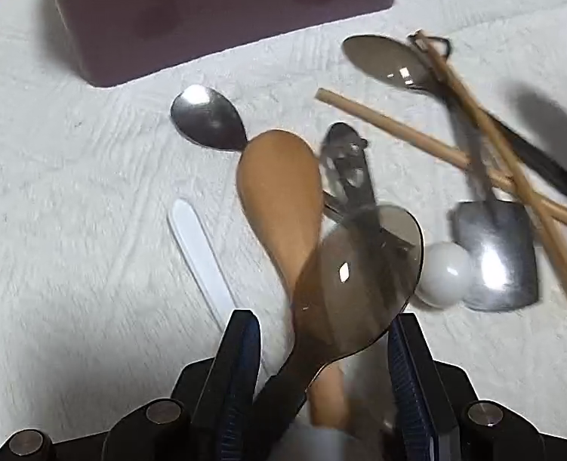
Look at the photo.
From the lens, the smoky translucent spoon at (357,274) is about 0.14 m away.
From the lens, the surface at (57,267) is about 0.16 m away.
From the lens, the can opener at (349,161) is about 0.18 m away.
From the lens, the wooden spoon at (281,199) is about 0.16 m away.
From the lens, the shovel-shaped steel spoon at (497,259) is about 0.16 m away.
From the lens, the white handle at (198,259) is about 0.16 m away.
